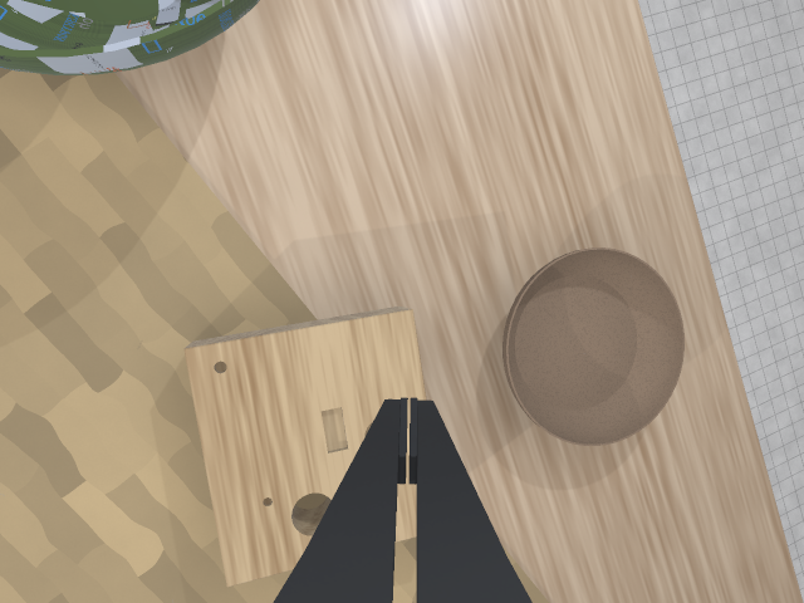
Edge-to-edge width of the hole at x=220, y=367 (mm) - 5 millimetres
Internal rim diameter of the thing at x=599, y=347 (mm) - 106 millimetres
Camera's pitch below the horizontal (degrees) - 77°
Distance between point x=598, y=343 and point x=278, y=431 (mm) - 189 millimetres
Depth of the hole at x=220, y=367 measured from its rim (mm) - 5 millimetres
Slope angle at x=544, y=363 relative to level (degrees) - 0°
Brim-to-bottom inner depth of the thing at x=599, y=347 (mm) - 22 millimetres
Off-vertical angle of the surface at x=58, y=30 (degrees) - 41°
